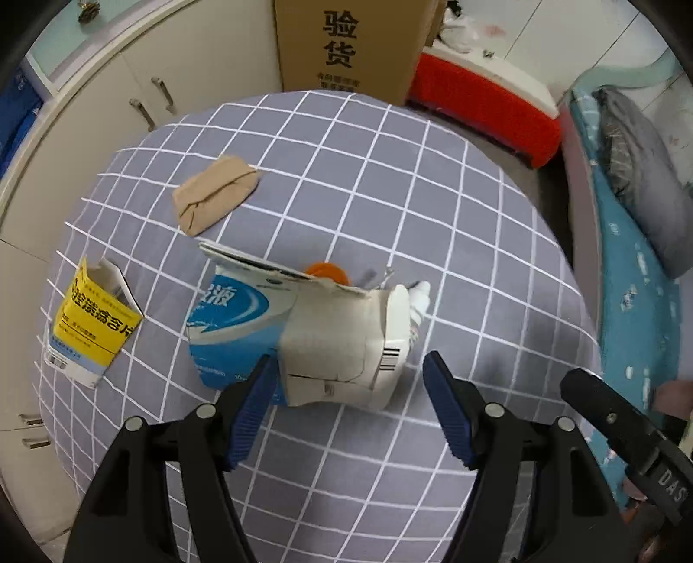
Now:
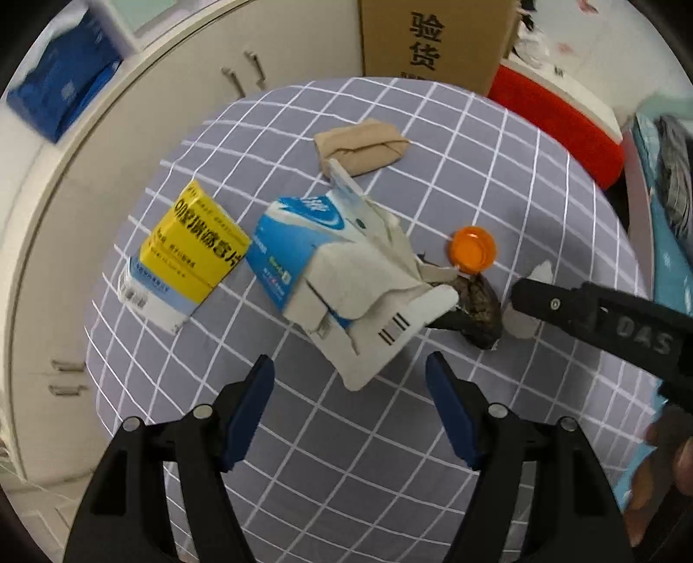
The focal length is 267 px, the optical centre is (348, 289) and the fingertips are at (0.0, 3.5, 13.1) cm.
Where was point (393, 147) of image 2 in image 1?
[242, 183]
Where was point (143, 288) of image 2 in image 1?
[61, 355]
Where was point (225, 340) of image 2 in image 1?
[127, 392]
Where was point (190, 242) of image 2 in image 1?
[87, 319]
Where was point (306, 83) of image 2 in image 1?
[181, 119]
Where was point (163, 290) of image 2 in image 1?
[76, 356]
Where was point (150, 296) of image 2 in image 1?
[68, 361]
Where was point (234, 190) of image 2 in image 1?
[116, 250]
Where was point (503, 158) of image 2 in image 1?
[375, 165]
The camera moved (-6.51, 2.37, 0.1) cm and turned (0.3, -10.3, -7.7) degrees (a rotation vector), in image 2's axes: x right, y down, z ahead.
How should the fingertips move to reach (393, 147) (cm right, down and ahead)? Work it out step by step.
Match in image 1: (242, 183)
Lens distortion: too large to triangulate
Depth ≈ 17.3 cm
Right of the camera ≈ 3.3 cm
Down from the camera ≈ -10.4 cm
From the fingertips = (right, down, depth) − fingertips = (3.3, -10.4, 17.3) − (0.0, 3.5, 13.1) = (3.3, -13.9, 4.2) cm
Would the fingertips close on that exact spot? no
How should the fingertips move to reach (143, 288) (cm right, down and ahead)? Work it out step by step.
Match in image 1: (61, 355)
Lens distortion: too large to triangulate
Depth ≈ 13.6 cm
Right of the camera ≈ -13.4 cm
Down from the camera ≈ -0.1 cm
From the fingertips = (right, down, depth) − fingertips = (-13.4, -0.1, 13.6) − (0.0, 3.5, 13.1) = (-13.4, -3.6, 0.5) cm
Would the fingertips close on that exact spot? no
